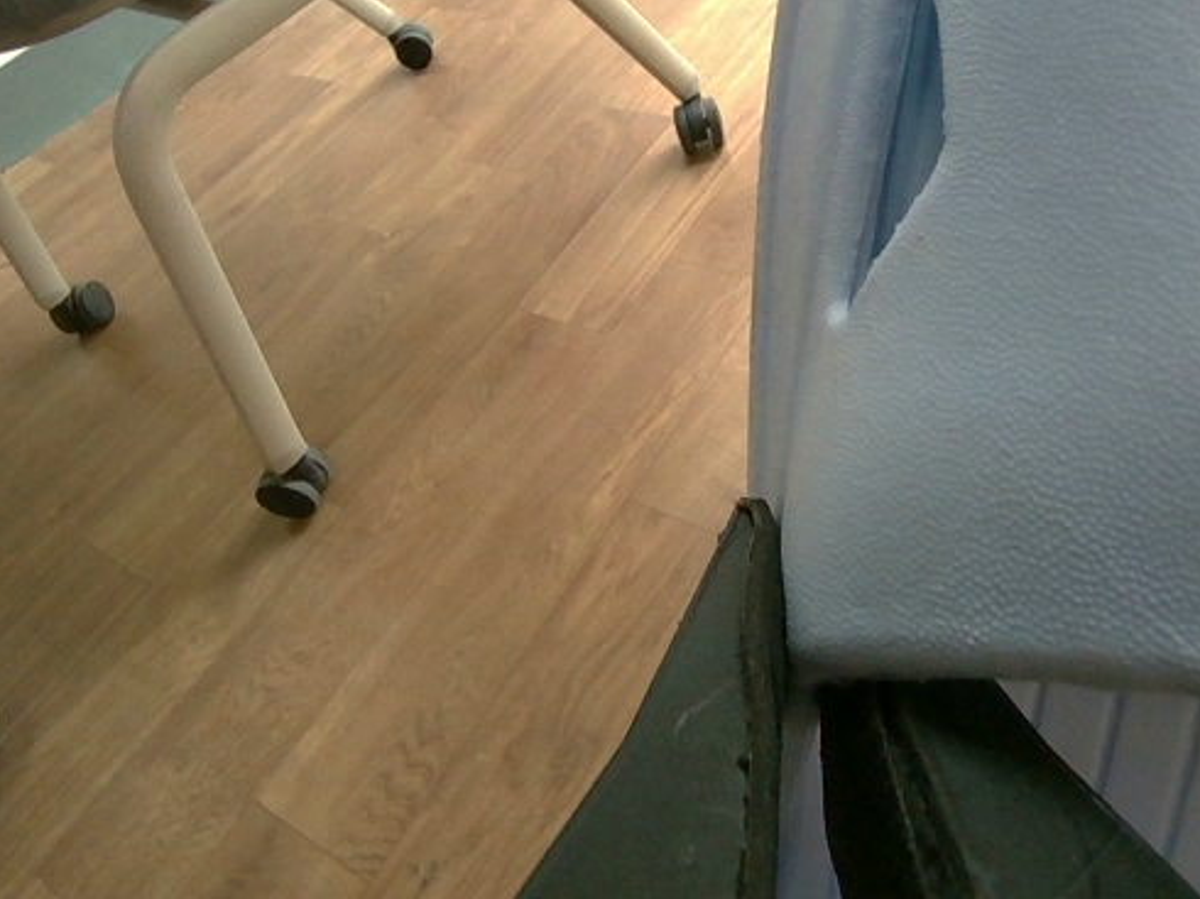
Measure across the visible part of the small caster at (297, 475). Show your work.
Actual size ~ 5.6 cm
Edge pixels: (279, 513), (310, 449)
Size in pixels = sqrt((310 - 279)**2 + (513 - 449)**2) = 71 px
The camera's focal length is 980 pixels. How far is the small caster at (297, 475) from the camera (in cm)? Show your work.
Depth = focal length * actual size / size in pixels = 980 * 5.6 / 71 = 77.3 cm
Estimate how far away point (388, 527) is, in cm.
78.4
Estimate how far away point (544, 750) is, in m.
0.622
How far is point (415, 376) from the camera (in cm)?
89.2
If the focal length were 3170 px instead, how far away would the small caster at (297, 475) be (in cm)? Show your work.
Depth = focal length * actual size / size in pixels = 3170 * 5.6 / 71 = 250.0 cm
